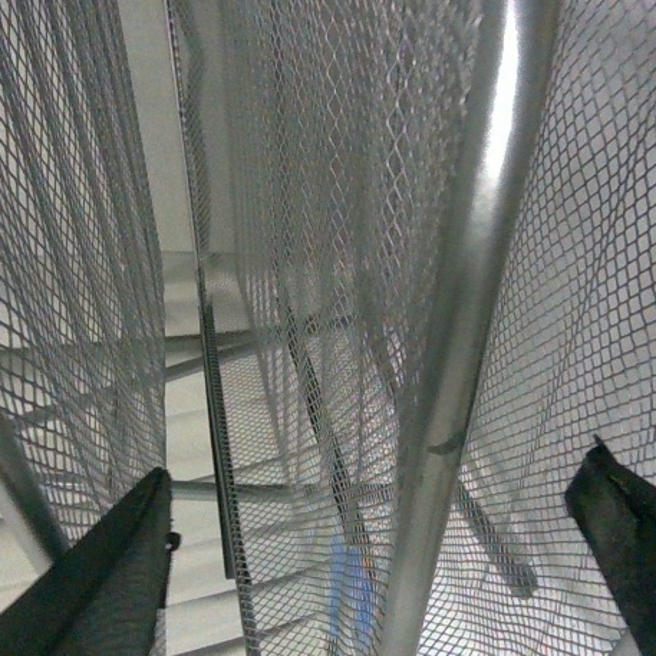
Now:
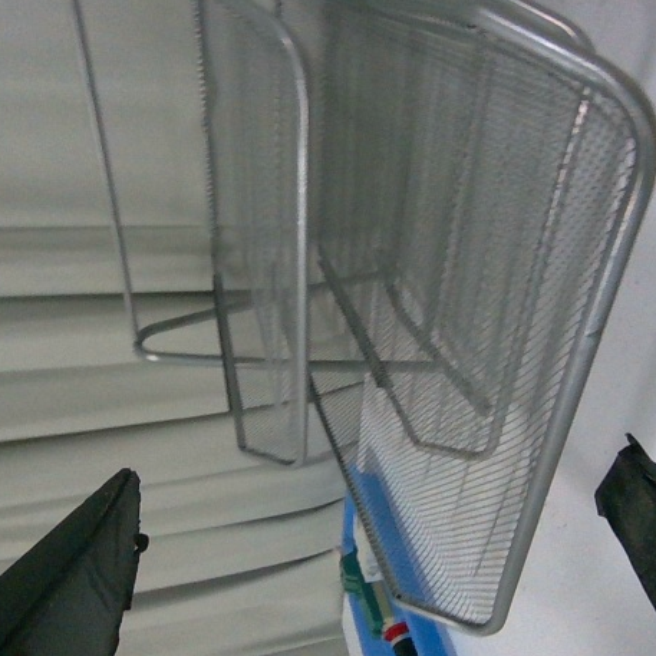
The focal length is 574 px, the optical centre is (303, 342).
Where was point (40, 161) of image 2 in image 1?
out of view
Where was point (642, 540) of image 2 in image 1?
on the gripper
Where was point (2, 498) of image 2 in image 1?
out of view
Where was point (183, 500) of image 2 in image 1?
hidden
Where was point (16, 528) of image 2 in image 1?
out of view
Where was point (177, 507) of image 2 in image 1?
hidden
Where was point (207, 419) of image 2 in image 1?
hidden
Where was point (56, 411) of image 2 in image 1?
out of view
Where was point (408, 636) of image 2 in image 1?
out of view
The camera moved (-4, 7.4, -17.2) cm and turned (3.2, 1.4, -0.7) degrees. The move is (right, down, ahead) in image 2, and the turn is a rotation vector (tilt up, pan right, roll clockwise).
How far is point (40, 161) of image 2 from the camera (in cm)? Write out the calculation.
In image 1: out of view, so can't triangulate
Depth: about 50.6 cm
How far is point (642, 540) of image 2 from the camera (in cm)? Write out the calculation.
In image 1: it moves with the camera, so can't triangulate
Depth: about 9.2 cm
